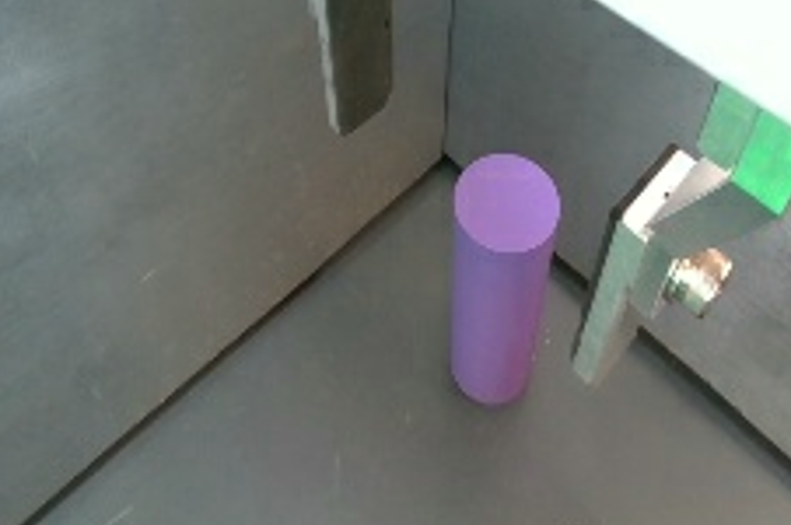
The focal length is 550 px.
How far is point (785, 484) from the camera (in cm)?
30.1
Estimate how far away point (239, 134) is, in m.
0.332
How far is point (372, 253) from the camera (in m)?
0.379
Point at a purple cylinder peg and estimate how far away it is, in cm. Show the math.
Pixel: (505, 204)
Opposite edges: (453, 278), (544, 281)
Span in pixels = √((544 - 453)² + (281 - 278)²) = 91 px
Actual span ≈ 4.4 cm
Distance from the camera = focal length · actual span / span in pixels = 550 · 4.4 / 91 = 26.6 cm
